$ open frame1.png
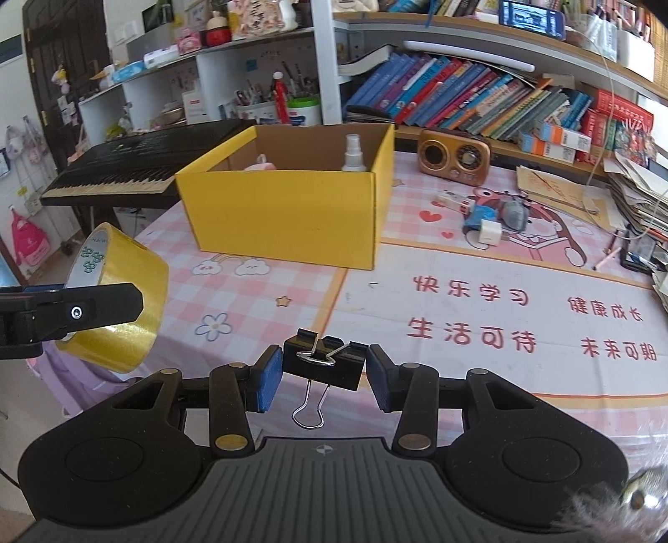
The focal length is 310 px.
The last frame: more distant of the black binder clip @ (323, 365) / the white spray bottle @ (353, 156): The white spray bottle
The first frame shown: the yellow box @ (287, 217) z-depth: 13.2 in
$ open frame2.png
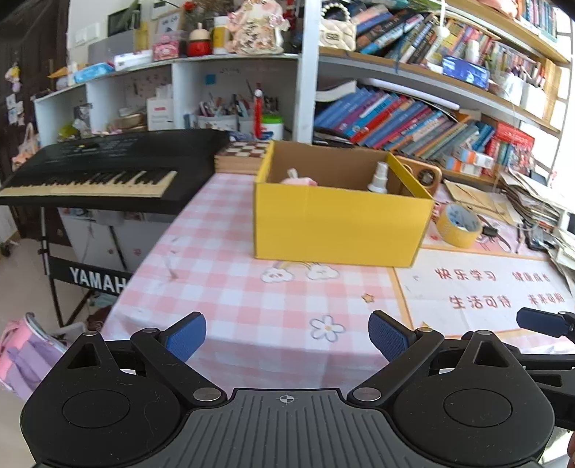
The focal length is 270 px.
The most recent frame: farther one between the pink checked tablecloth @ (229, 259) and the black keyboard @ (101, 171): The black keyboard
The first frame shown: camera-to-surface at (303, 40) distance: 31.2 in
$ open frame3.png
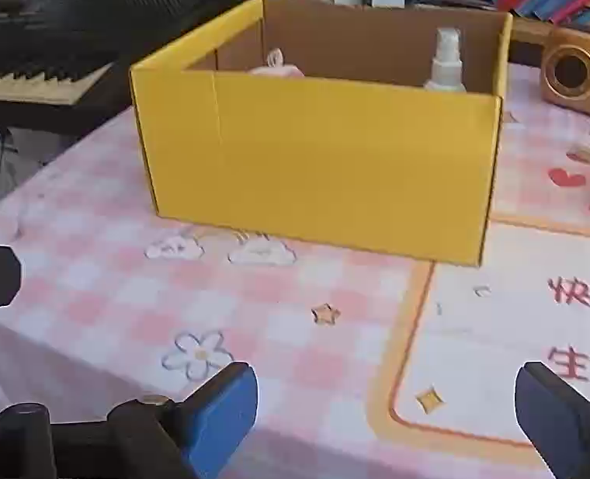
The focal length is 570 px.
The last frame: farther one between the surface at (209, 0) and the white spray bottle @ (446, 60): The surface at (209, 0)
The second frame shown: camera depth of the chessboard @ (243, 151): 26.1 in
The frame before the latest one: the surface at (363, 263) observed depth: 15.3 in
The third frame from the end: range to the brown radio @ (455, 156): 19.5 in
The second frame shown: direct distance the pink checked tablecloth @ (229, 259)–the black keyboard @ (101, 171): 21.2 in
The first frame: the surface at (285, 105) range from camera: 29.9 in
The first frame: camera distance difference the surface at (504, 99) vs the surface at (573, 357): 13.0 in
